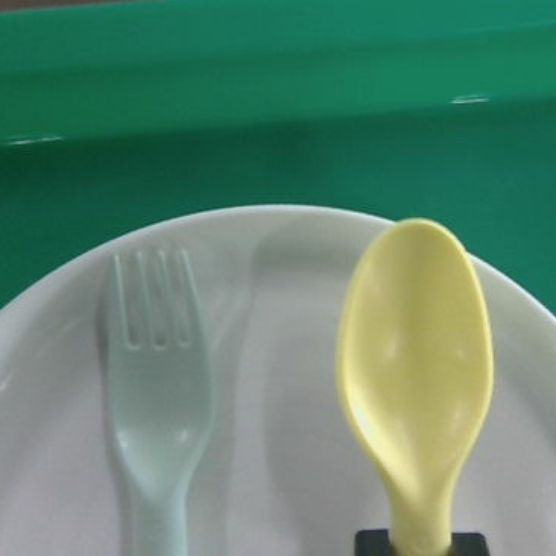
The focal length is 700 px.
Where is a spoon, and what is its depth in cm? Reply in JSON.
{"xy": [412, 342], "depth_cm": 15.2}
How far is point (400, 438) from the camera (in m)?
0.145
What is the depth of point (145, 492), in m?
0.169
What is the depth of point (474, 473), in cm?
18.3
